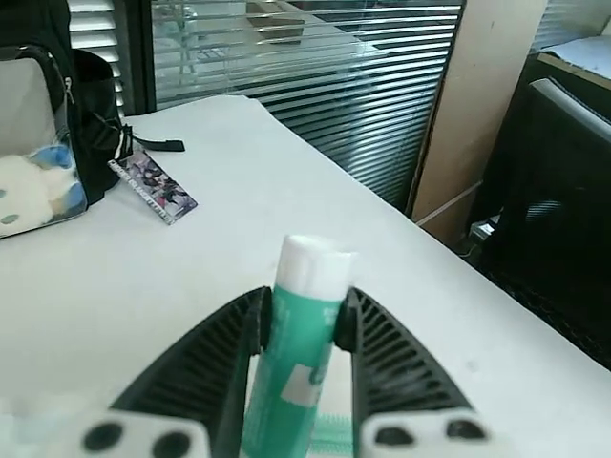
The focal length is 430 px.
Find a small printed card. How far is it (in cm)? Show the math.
Location: (153, 185)
Edge pixels: (127, 157), (183, 215)
Size in the image = sqrt((183 - 127)^2 + (215 - 157)^2) = 81 px
Real size: about 9.5 cm
Distance = focal length * real size / size in the image = 430 * 9.5 / 81 = 50.4 cm
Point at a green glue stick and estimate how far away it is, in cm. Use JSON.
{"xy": [291, 372], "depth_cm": 13.4}
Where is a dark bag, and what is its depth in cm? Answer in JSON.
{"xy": [94, 104], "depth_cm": 45.0}
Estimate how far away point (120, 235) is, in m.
0.463
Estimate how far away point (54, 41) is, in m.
0.396
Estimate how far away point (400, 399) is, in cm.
8.8
